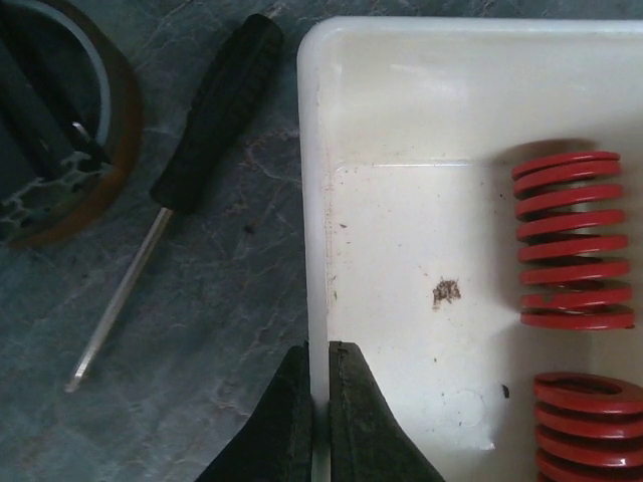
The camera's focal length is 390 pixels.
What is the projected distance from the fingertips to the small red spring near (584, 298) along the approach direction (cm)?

3.1 centimetres

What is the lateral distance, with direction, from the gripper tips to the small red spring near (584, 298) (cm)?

7.9 centimetres right

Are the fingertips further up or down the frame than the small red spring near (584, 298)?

down

